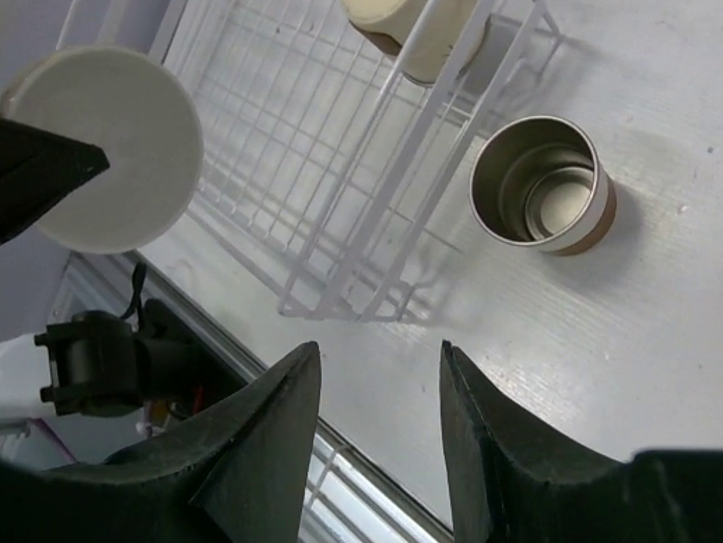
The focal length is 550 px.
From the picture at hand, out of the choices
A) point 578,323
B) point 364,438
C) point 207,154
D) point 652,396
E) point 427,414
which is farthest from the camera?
point 207,154

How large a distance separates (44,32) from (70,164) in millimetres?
444

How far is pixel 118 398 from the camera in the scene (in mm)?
490

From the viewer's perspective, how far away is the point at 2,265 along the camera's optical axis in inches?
28.15

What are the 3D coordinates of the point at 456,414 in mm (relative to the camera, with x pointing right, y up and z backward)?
(19, -28, -105)

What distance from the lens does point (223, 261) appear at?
593 millimetres

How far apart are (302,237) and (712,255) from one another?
1.114 feet

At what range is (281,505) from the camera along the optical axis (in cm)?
10.5

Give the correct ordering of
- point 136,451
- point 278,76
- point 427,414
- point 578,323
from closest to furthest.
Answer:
point 136,451
point 578,323
point 427,414
point 278,76

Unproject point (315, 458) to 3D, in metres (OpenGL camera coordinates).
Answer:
(-0.041, -0.167, -0.488)

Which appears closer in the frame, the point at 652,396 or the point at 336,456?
the point at 652,396

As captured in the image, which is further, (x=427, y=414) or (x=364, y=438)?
(x=364, y=438)

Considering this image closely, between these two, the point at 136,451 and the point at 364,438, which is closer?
the point at 136,451

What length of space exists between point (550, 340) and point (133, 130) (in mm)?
303

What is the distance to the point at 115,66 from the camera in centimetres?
31.3

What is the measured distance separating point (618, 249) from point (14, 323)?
2.478 feet

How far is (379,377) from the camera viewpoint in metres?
0.461

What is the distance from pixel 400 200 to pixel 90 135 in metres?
0.238

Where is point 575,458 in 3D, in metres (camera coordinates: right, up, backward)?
(0.029, -0.025, -0.072)

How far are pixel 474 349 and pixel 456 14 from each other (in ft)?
0.765

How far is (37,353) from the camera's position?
1.533 ft

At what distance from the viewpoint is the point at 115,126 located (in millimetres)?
330

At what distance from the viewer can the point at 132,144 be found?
34.0 centimetres
